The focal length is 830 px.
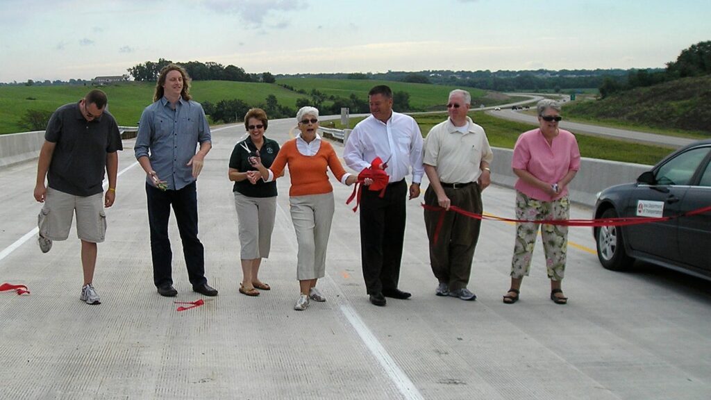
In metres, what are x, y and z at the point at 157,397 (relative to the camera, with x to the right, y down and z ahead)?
(-1.27, 1.26, 5.27)

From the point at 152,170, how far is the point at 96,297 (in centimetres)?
127

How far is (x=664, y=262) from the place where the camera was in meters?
8.84

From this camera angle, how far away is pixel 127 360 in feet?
19.7

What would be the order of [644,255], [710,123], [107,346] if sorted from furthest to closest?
[710,123] → [644,255] → [107,346]

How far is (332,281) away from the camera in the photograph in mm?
9000

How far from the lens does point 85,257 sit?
7625mm

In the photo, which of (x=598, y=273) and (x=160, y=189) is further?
(x=598, y=273)

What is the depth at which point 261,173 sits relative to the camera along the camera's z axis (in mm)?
7738

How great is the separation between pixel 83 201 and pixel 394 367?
133 inches

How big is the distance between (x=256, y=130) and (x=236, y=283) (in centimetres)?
178

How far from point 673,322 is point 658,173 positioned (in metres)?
2.37

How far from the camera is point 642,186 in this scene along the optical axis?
9.48 meters

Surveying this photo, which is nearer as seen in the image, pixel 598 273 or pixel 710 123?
pixel 598 273

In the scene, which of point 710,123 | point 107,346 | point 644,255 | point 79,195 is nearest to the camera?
point 107,346

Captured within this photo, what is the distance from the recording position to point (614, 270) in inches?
393

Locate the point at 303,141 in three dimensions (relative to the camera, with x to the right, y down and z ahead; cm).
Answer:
(-49, -55, 773)

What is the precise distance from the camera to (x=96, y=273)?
355 inches

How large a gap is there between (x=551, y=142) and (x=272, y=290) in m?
3.17

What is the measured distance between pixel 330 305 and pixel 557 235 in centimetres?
234

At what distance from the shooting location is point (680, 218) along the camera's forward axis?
8.48 m

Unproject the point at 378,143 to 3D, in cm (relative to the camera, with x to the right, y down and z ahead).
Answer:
(22, -54, 791)
